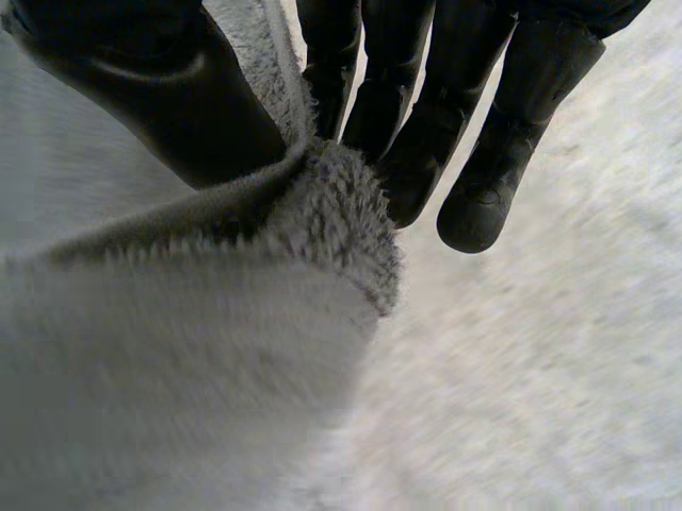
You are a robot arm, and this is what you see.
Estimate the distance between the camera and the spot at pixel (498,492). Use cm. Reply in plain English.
It's roughly 46.6 centimeters from the lens.

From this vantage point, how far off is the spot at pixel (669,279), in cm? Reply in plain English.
44.4 centimeters.

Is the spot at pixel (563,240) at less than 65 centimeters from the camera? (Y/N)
Y

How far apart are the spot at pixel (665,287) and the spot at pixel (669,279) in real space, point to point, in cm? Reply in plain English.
Best guess: 1.0 centimeters.

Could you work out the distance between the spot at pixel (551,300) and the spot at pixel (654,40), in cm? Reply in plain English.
About 31.9 centimeters apart.

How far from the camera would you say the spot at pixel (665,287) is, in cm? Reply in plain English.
Depth: 44.4 centimeters.

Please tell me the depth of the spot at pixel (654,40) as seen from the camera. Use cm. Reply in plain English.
The depth is 47.5 centimeters.

